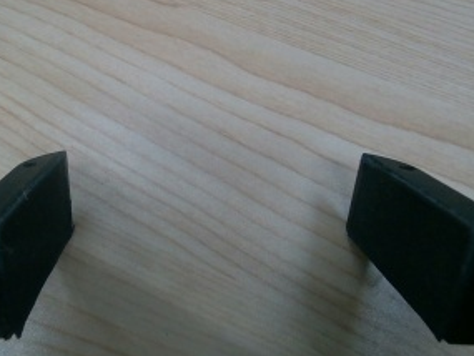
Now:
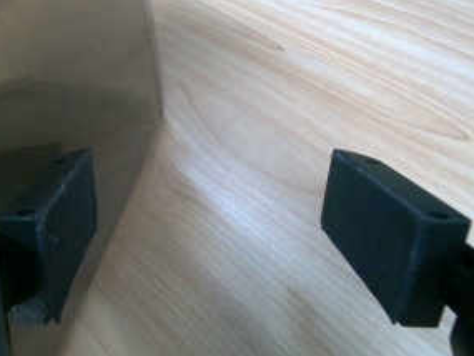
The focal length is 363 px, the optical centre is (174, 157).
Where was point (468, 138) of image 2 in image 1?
out of view
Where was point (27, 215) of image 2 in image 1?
on the gripper
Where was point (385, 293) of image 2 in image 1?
on the gripper
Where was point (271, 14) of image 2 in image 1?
out of view
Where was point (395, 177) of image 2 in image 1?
on the gripper
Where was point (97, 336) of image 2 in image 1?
out of view
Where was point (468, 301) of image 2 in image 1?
on the gripper
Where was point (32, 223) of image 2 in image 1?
on the gripper
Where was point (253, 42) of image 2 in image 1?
out of view
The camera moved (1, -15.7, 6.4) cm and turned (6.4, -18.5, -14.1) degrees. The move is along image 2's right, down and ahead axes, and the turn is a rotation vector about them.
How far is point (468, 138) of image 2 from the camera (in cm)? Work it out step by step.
Same point in image 1: out of view, so can't triangulate
Estimated depth ≈ 15.5 cm
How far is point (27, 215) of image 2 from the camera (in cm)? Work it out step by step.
Same point in image 1: it moves with the camera, so can't triangulate
Estimated depth ≈ 7.0 cm
